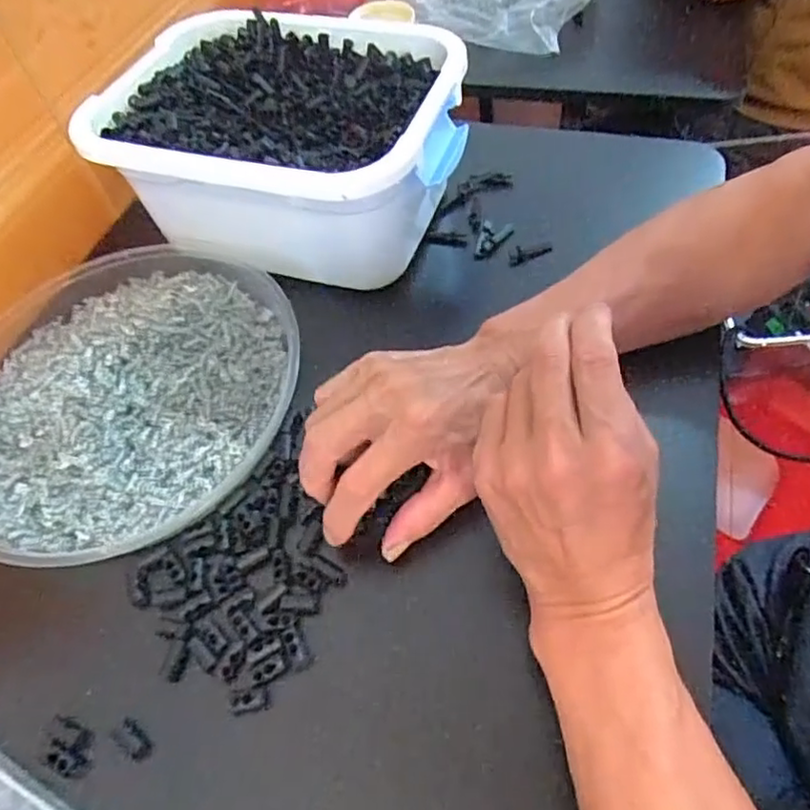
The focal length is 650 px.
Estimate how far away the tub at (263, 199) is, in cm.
49.5
